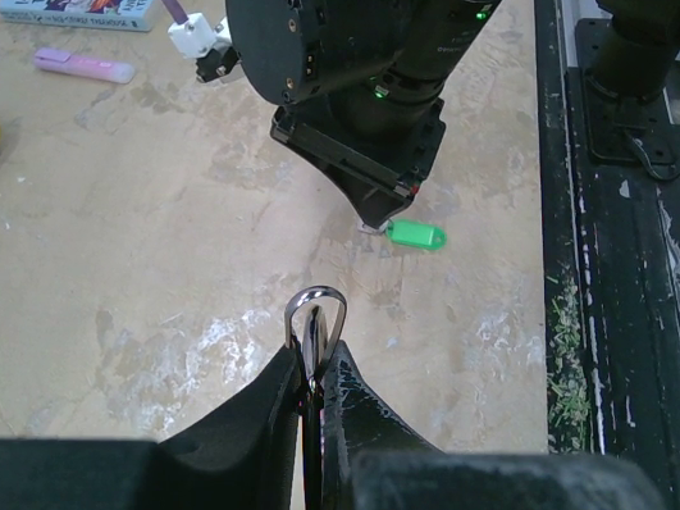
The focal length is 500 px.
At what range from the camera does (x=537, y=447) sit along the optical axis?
0.314m

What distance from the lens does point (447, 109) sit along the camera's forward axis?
485mm

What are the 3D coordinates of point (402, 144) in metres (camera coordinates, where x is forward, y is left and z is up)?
(0.303, -0.038, 0.067)

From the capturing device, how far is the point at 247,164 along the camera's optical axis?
18.23 inches

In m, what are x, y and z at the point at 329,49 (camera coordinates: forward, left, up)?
(0.185, 0.004, 0.076)

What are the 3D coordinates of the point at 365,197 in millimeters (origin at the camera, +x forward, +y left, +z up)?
(359, -18, 41)

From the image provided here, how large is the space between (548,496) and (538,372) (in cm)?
34.0

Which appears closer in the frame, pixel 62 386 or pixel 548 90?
pixel 62 386

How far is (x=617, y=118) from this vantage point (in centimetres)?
44.8

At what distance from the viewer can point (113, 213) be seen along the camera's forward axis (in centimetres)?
44.3

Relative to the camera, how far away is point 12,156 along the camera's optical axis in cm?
49.1

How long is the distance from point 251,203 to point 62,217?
0.172 metres

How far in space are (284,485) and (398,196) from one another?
0.799ft

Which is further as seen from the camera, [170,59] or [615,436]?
[170,59]

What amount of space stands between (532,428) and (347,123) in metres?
0.227

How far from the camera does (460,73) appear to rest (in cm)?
51.2

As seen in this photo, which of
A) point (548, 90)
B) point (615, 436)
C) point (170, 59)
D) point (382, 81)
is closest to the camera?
point (382, 81)

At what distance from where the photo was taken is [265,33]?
7.49 inches

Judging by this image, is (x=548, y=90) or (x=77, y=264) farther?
(x=548, y=90)

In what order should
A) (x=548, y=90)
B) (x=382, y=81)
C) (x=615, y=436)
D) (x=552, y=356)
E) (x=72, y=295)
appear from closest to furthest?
(x=382, y=81)
(x=615, y=436)
(x=552, y=356)
(x=72, y=295)
(x=548, y=90)

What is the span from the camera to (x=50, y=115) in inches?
20.50

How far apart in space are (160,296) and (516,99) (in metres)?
0.376

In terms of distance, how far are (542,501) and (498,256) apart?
379mm
